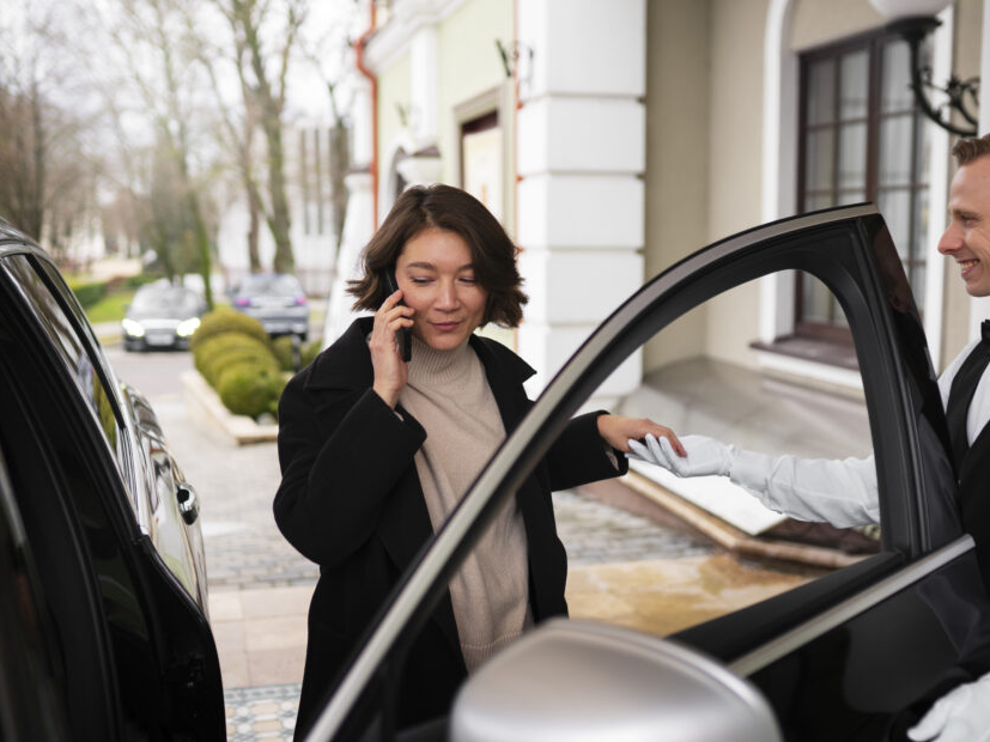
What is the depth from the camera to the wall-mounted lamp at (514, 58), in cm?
823.4
